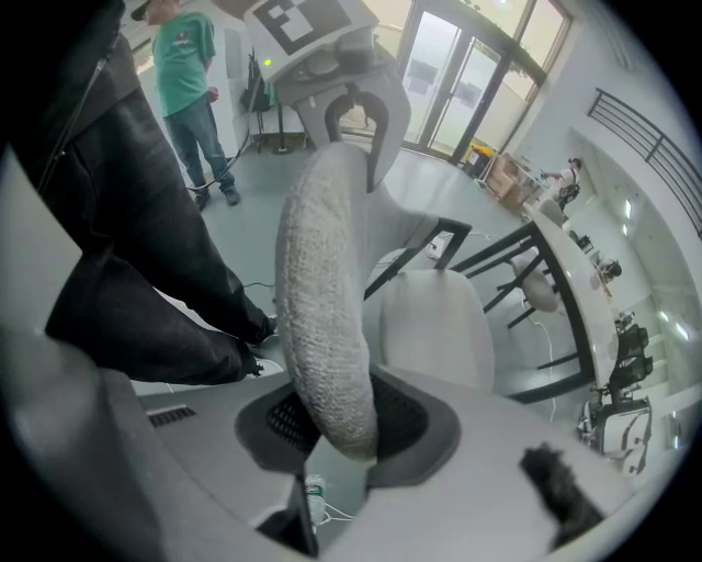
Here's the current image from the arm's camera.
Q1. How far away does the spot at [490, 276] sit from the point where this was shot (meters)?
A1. 1.251 meters

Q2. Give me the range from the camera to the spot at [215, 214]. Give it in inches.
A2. 41.1 inches

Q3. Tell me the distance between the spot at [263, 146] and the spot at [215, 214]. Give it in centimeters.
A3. 149.9 centimeters

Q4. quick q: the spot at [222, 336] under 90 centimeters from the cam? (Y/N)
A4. Y

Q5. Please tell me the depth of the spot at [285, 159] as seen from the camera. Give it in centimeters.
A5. 158.1 centimeters

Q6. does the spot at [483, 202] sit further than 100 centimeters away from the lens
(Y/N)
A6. Y

